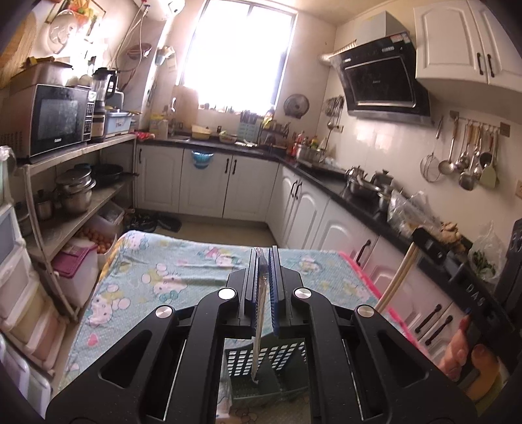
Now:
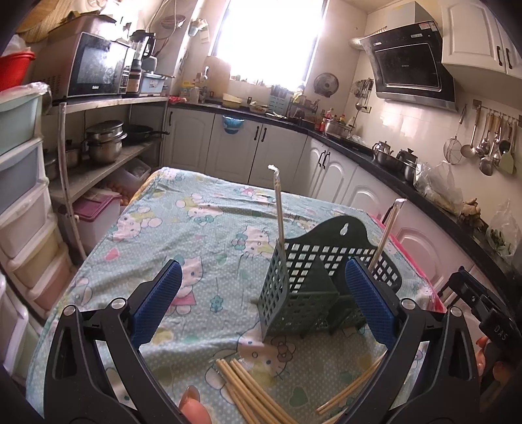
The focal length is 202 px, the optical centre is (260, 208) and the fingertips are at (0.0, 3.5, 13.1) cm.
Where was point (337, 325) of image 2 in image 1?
[296, 396]
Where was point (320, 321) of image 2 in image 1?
[278, 397]
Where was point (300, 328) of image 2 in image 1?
[259, 404]
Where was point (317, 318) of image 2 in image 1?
[275, 397]
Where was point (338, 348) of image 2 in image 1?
[298, 413]
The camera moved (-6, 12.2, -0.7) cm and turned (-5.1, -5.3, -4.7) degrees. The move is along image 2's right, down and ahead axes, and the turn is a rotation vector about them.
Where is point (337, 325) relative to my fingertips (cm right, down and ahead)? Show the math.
In image 1: (296, 396)
Lens distortion: too large to triangulate
Depth by eye ≈ 24.2 cm
Right of the camera ≈ 11.1 cm
Down from the camera ≈ 17.1 cm
Offset = (right, down, depth) − fingertips = (11.1, 17.1, 24.2) − (0.0, 3.5, 13.1) = (11.1, 13.6, 11.1) cm
Between the fingers? no
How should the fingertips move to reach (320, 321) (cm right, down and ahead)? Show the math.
In image 1: (278, 397)
Lens distortion: too large to triangulate
Depth by eye ≈ 22.5 cm
Right of the camera ≈ 7.8 cm
Down from the camera ≈ 14.9 cm
Offset = (right, down, depth) − fingertips = (7.8, 14.9, 22.5) − (0.0, 3.5, 13.1) = (7.8, 11.4, 9.4) cm
Between the fingers? no
